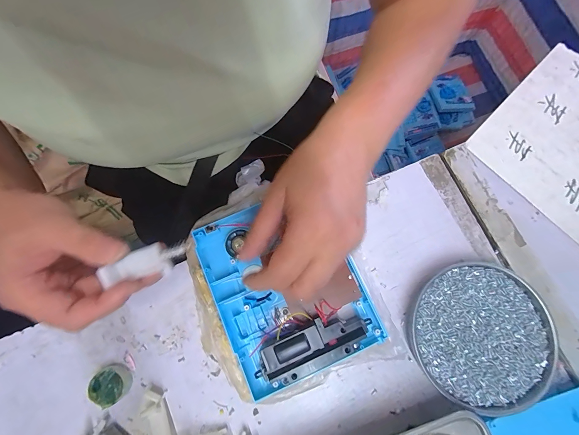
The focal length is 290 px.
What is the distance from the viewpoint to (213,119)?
23.7cm

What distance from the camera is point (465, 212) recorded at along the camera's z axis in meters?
0.332

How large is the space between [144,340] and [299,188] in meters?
0.237

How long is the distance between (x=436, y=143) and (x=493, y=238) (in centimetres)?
84.2

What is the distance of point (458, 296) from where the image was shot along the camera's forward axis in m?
0.299

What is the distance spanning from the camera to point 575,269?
0.312m

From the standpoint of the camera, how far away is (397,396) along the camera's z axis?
28.7 cm

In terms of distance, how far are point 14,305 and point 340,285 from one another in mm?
241

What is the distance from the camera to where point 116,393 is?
27.1 cm

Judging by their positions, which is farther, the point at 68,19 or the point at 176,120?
the point at 176,120

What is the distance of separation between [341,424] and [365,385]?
42 mm

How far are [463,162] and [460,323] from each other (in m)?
0.182

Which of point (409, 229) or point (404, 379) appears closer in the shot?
point (404, 379)

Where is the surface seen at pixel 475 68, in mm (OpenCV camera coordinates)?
(756, -605, 1172)

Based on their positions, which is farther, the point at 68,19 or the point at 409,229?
the point at 409,229

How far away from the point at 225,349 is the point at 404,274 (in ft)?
0.660

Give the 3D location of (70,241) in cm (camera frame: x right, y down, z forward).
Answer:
(-14.7, 1.6, 19.2)

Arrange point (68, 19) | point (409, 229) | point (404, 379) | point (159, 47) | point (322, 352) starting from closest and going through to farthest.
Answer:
point (68, 19) < point (159, 47) < point (322, 352) < point (404, 379) < point (409, 229)

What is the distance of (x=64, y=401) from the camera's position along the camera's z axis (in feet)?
0.924

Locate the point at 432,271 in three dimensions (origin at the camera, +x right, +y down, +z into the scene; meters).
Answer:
(0.159, 0.059, 0.319)

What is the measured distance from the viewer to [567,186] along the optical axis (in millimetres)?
335

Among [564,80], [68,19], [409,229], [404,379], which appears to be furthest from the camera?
[564,80]

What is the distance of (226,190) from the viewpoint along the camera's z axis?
0.384 m
